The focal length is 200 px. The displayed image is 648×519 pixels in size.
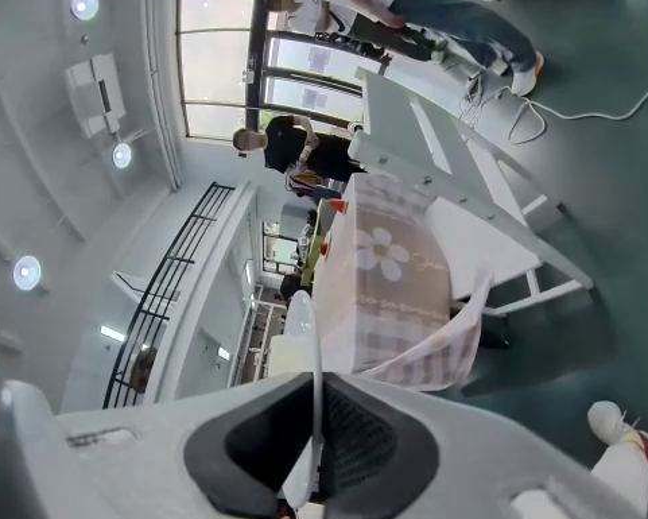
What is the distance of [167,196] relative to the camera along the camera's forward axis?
4417mm

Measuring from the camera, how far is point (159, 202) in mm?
4141

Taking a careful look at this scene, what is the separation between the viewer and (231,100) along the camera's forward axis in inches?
138.95

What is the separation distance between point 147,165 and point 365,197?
6.14 meters

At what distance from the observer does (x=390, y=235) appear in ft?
1.88

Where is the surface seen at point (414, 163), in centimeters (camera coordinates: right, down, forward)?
(9.9, -10.6, 20.5)

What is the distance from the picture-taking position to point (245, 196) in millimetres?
4760

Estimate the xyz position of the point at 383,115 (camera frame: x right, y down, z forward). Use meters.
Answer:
(0.081, -0.198, 0.243)

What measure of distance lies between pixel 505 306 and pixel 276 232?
585.1cm

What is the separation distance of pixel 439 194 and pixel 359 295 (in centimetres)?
27.4

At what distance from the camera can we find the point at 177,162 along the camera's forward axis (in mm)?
4257

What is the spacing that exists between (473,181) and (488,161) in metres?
0.36

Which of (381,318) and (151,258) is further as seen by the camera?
(151,258)

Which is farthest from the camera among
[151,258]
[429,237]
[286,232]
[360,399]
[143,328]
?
[286,232]

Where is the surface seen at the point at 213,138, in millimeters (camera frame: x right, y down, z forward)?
(-2560, -2877, 4056)

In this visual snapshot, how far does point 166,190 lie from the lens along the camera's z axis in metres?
4.36

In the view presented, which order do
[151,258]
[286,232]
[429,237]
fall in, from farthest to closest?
[286,232]
[151,258]
[429,237]

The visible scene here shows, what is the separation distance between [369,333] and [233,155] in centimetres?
529.3

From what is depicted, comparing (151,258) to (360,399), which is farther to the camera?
(151,258)

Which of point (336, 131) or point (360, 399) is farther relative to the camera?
point (336, 131)

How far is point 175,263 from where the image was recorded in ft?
11.74

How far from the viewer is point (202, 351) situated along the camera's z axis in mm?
3560

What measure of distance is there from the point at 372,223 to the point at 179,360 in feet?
11.48
